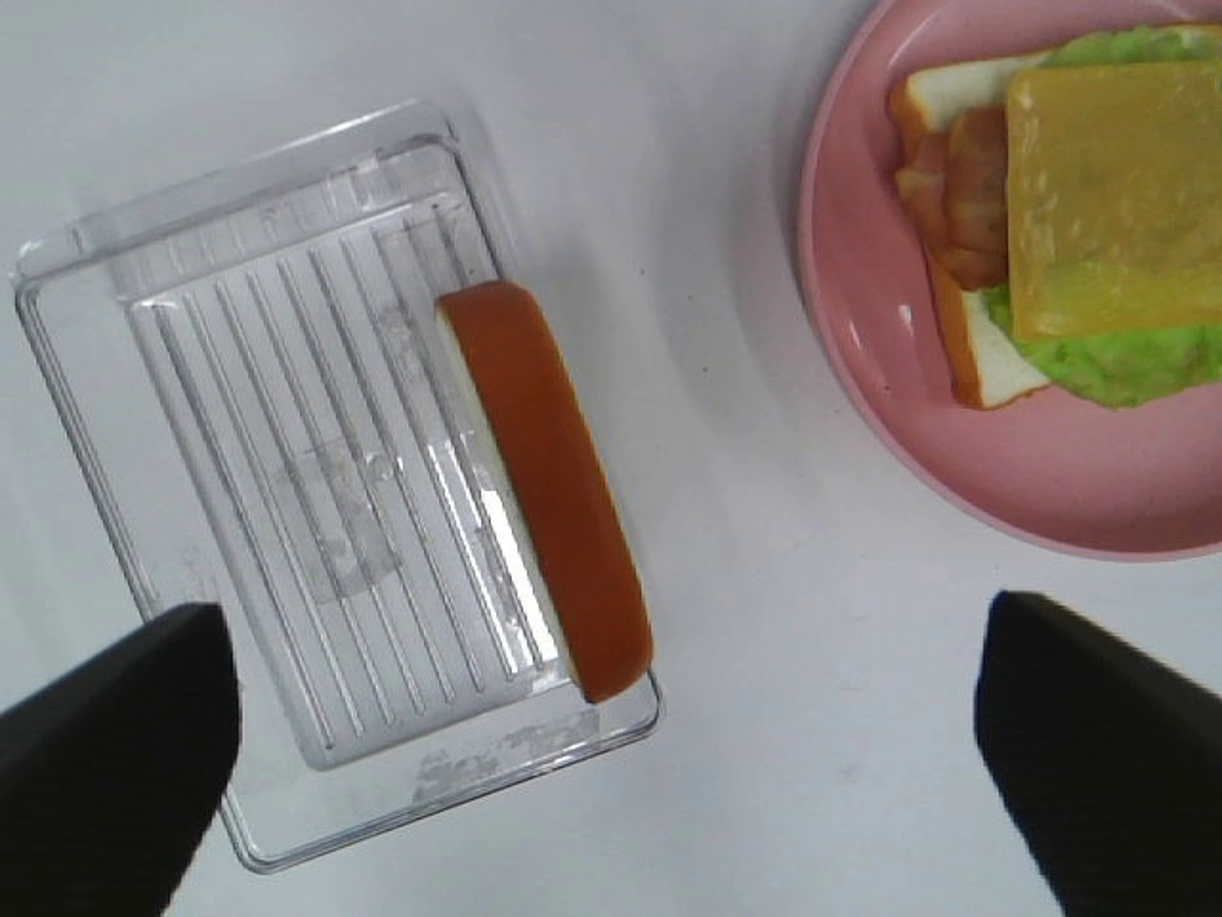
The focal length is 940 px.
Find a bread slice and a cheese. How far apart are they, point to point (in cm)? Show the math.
Bread slice: at (990, 373), depth ≈ 29.9 cm
Cheese: at (1114, 182), depth ≈ 28.6 cm
Difference in the image plane ≈ 6.5 cm
Depth difference = 29.9 − 28.6 = 1.3 cm
Straight-line distance = √(difference in the image plane² + depth difference²) = √(6.5² + 1.3²) = 6.6 cm
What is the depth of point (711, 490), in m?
0.327
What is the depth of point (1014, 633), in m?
0.112
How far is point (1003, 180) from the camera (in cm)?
28.6
